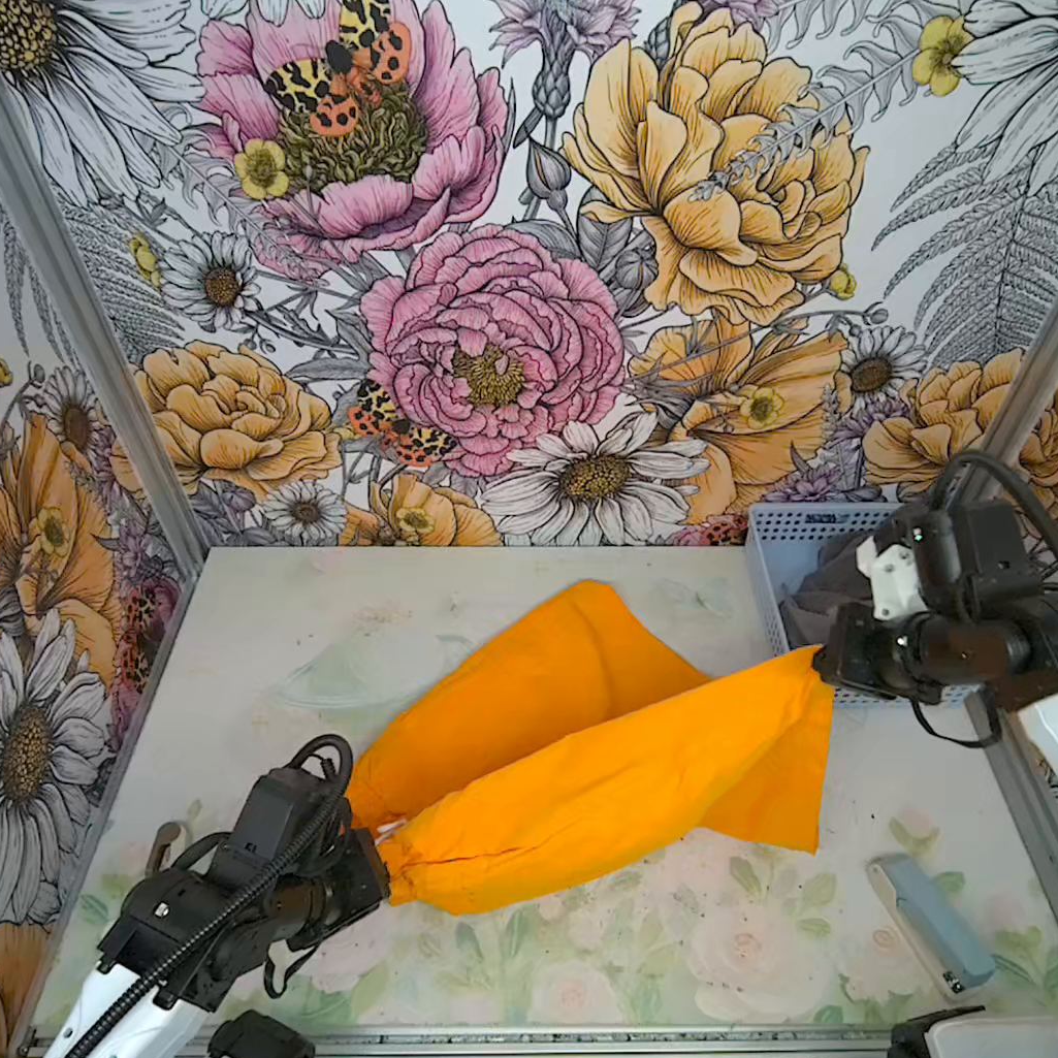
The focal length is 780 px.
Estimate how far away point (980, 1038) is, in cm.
59.8
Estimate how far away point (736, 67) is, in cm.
78.8
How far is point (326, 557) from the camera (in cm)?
124.5
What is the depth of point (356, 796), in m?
0.94
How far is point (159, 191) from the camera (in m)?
0.86
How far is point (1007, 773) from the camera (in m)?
1.01
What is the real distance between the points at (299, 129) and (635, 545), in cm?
71.9
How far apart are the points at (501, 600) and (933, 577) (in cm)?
69.9
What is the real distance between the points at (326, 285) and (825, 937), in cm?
95.1
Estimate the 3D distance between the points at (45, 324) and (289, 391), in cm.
27.9
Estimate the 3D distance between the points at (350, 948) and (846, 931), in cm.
54.6
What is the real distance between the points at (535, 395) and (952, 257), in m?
0.53
